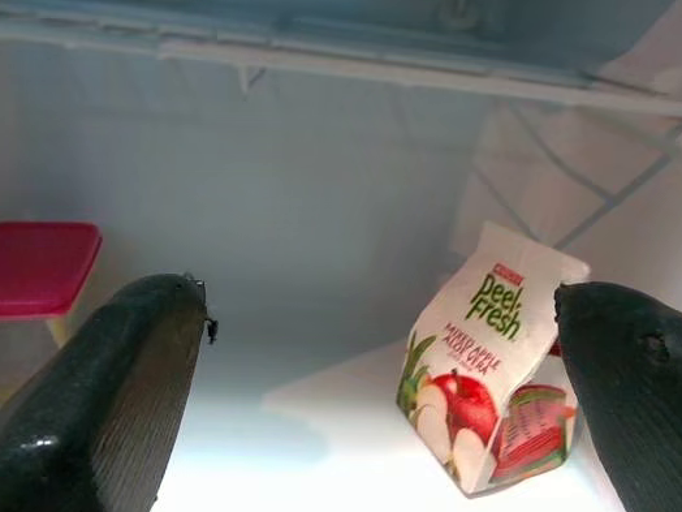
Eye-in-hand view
depth to pixel 601,382: 8.4 centimetres
measured depth of pixel 539,437: 25.7 centimetres
deeper of pixel 463,388 and pixel 113,94: pixel 113,94
